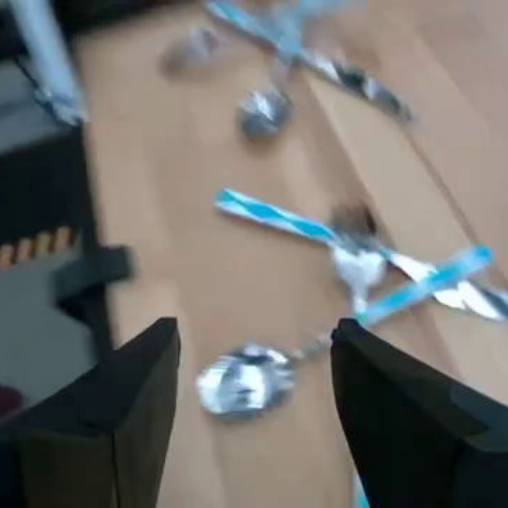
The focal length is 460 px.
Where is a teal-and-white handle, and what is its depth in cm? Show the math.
Location: (240, 205)
Edges: (217, 196), (336, 241)
Apparent size = √((336 − 217)² + (241 − 196)²) = 127 px
Physical size ≈ 8.2 cm
Distance from the camera = focal length × physical size ÷ apparent size = 460 × 8.2 ÷ 127 = 29.7 cm
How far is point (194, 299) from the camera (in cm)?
28.7
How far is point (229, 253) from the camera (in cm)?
29.6
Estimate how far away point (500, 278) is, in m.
0.254
